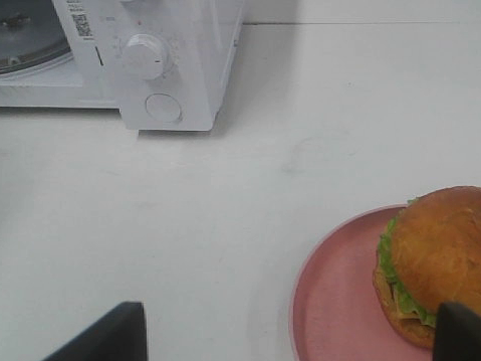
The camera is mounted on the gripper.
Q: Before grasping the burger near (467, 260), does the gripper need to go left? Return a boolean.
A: False
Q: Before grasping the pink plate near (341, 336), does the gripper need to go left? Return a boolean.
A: False
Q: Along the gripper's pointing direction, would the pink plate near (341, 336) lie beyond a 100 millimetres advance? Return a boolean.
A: True
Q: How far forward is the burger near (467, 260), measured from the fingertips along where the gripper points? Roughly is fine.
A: 17 centimetres
